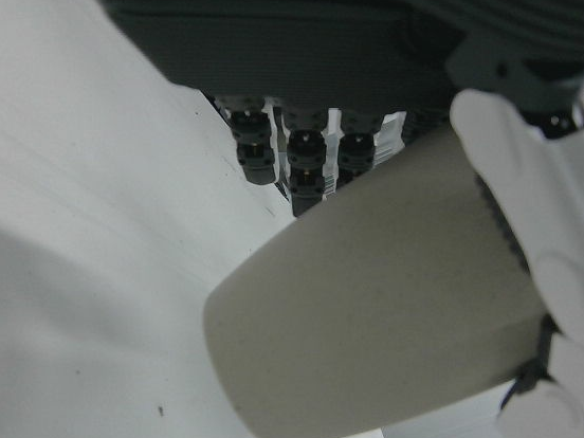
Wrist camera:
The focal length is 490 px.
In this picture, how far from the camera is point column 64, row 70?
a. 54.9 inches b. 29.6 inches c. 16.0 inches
c
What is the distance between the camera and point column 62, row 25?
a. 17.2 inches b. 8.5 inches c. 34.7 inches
a
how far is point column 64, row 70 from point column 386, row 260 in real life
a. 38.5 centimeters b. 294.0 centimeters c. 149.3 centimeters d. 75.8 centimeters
a
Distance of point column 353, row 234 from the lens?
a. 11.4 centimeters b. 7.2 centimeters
a
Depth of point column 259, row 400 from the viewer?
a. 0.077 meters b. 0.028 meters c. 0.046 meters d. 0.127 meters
d
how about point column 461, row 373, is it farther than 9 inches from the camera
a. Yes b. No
b
